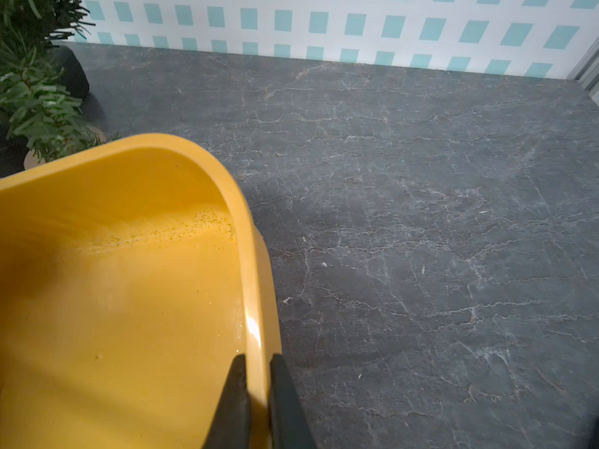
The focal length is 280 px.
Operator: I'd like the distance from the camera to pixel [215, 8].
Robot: ~47.2 centimetres
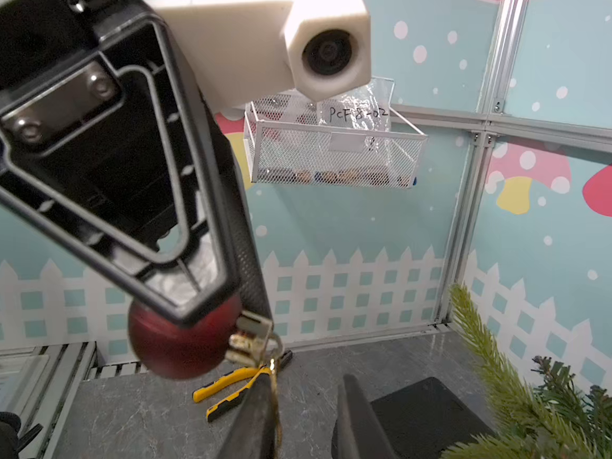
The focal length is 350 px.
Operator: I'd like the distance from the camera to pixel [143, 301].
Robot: ~8.2 centimetres
